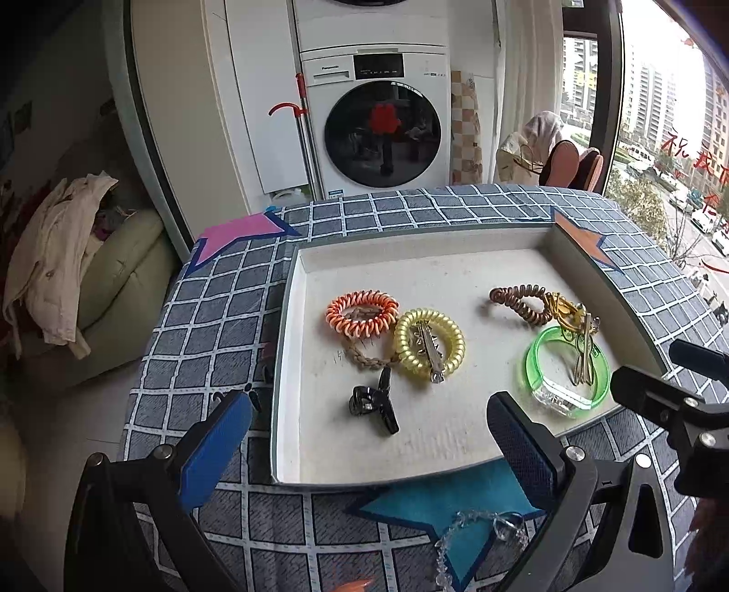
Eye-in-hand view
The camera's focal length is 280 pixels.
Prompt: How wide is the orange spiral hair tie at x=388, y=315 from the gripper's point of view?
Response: 5.4 cm.

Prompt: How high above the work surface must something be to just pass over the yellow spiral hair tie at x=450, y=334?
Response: 2.0 cm.

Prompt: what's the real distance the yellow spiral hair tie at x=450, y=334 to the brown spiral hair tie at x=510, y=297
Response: 6.1 cm.

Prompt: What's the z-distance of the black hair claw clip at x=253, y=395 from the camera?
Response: 19.0 cm.

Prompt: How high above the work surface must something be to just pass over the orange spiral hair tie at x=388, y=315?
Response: 2.2 cm.

